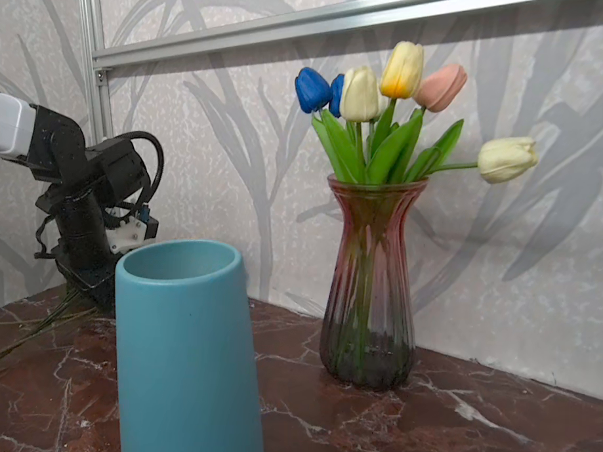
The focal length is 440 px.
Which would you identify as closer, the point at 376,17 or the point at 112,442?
the point at 112,442

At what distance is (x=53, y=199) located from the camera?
0.464m

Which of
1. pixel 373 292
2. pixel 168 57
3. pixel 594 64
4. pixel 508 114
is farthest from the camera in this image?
pixel 168 57

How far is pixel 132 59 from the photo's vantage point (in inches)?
30.60

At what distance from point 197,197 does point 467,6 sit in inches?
19.18

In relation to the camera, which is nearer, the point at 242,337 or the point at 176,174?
the point at 242,337

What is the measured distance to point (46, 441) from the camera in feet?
1.259

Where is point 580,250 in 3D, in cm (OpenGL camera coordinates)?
(28.8, -2.8, -56.9)

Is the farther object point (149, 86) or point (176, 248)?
point (149, 86)

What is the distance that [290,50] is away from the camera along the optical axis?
2.217 ft

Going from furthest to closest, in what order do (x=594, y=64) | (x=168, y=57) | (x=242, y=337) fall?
(x=168, y=57) → (x=594, y=64) → (x=242, y=337)

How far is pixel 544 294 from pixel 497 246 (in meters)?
0.069

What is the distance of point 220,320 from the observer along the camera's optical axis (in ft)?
0.737

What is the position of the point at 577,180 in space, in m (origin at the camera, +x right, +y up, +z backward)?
(0.278, 0.042, -0.559)

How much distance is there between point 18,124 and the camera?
0.396 m

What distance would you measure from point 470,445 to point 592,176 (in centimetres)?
29.4

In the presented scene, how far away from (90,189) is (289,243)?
0.343m

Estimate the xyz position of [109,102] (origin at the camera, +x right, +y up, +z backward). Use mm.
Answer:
(-404, 245, -875)

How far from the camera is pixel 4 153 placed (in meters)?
0.391

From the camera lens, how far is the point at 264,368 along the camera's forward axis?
54.3 centimetres

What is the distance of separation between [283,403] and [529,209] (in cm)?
34.8

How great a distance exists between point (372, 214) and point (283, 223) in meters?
0.276

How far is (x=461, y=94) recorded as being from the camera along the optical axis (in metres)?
0.593
